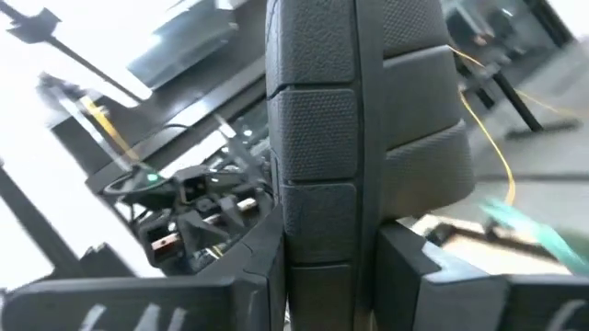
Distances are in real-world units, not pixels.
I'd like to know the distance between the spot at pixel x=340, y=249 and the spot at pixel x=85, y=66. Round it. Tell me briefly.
2.19 m or so.
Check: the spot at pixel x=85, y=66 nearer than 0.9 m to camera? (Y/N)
N
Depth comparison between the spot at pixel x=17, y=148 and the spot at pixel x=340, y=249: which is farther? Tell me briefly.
the spot at pixel x=17, y=148
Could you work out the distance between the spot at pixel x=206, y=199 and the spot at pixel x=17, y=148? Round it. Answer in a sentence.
They're about 4.12 m apart.
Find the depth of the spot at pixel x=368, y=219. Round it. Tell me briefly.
Around 0.08 m.
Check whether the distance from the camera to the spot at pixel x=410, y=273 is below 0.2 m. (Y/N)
Y
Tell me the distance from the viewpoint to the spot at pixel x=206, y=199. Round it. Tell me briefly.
Roughly 0.45 m from the viewpoint.
